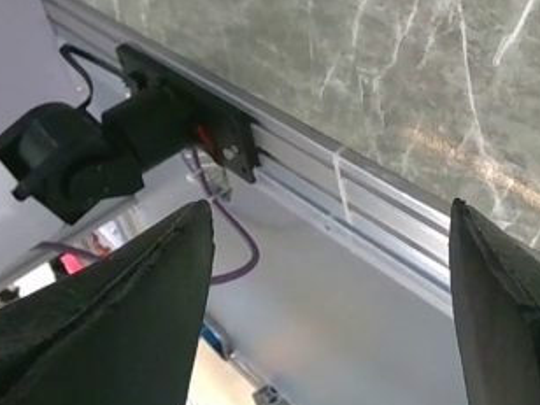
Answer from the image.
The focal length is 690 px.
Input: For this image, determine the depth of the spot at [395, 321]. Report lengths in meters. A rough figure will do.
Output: The camera is separated from the spot at [395, 321] by 0.52 m.
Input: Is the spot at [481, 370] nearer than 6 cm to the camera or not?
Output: No.
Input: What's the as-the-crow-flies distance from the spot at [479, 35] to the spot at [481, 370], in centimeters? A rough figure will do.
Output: Measured in 3D, the distance from the spot at [479, 35] to the spot at [481, 370] is 22 cm.
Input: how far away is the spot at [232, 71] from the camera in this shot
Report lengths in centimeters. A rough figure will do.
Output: The range from the camera to the spot at [232, 71] is 51 cm.
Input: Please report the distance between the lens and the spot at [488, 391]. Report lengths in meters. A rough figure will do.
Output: The spot at [488, 391] is at a depth of 0.10 m.
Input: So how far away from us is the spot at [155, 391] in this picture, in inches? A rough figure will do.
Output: The camera is separated from the spot at [155, 391] by 4 in.
